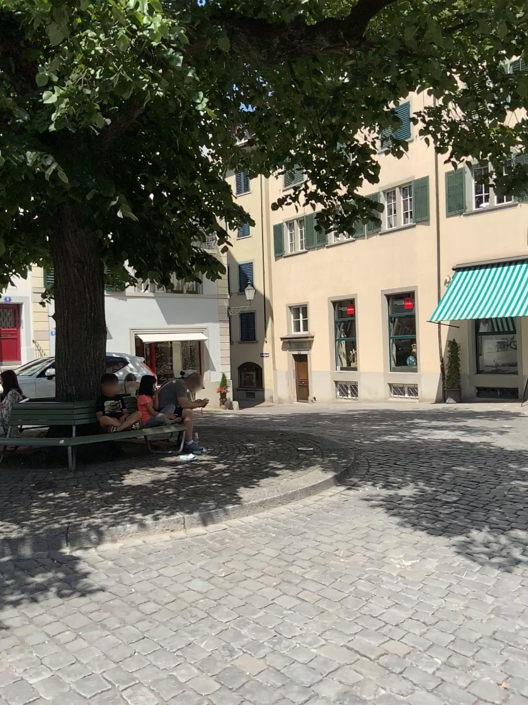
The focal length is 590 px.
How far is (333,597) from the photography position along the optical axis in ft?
10.7

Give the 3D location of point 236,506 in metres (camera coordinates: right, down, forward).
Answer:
(-0.24, 1.30, 4.88)

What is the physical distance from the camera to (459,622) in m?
2.99

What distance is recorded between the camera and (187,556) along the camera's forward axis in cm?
385

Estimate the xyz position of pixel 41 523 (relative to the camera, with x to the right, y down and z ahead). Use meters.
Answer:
(-1.74, 1.34, 4.55)

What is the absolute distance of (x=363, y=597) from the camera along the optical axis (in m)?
3.25

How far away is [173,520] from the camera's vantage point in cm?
454

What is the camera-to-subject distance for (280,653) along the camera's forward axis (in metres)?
2.73

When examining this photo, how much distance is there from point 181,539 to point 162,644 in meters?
1.33

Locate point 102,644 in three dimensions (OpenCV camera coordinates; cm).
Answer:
(-79, 142, 283)

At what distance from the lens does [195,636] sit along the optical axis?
2.88 metres

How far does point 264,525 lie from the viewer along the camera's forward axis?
14.4ft

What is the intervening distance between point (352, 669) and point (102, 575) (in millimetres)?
1722

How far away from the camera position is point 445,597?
127 inches
